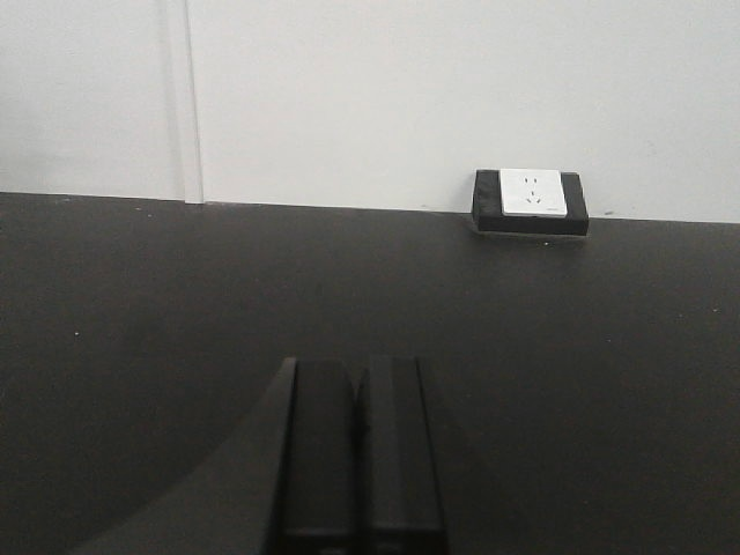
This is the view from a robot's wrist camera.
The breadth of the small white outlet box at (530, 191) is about 9 centimetres.
